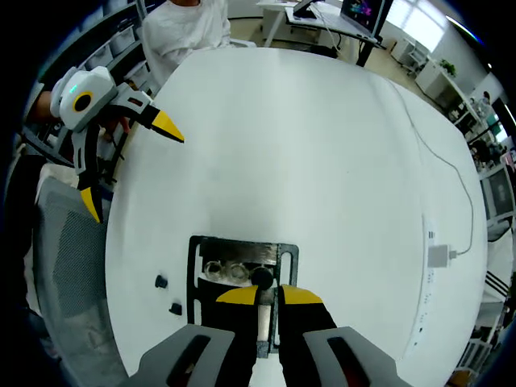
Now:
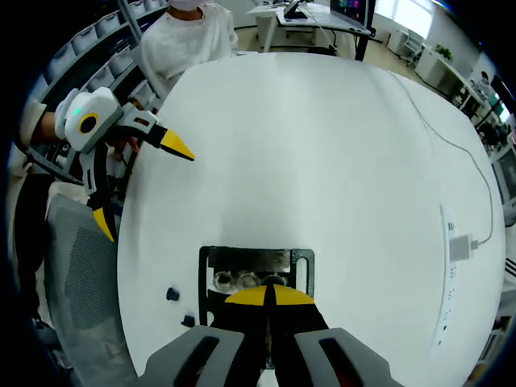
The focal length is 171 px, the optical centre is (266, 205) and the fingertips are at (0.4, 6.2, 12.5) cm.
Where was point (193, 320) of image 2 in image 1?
[180, 308]
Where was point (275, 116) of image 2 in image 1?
[270, 111]
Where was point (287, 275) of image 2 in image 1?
[273, 267]
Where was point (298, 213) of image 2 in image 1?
[286, 209]
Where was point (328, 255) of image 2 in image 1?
[311, 252]
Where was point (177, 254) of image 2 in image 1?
[166, 242]
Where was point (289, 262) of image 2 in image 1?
[276, 255]
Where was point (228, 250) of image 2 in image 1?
[218, 241]
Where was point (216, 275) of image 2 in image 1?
[207, 264]
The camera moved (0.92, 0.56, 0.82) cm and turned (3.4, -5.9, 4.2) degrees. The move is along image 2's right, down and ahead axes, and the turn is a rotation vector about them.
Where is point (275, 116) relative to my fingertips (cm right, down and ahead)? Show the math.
In image 1: (270, 111)
Lens distortion: too large to triangulate
Estimated depth: about 25.3 cm
Right of the camera: about 1.4 cm
Down from the camera: about -14.5 cm
From the fingertips = (right, down, depth) - fingertips = (1.4, -14.5, 25.3) - (0.4, 6.2, 12.5) = (1.0, -20.7, 12.8) cm
Between the fingers? no
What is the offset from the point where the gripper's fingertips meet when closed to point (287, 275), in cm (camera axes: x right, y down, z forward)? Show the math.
In image 1: (273, 267)
Lens distortion: small
With the camera's turn undone = (273, 267) rotated by (-3.4, 5.9, -4.2) degrees = (296, 278)
Disparity in x = 296 - 287 = 9 px, too small to triangulate
Estimated depth: about 14.5 cm
Right of the camera: about 1.8 cm
Down from the camera: about 6.3 cm
From the fingertips = (right, down, depth) - fingertips = (1.8, 6.3, 14.5) - (0.4, 6.2, 12.5) = (1.4, 0.1, 2.0) cm
Between the fingers? no
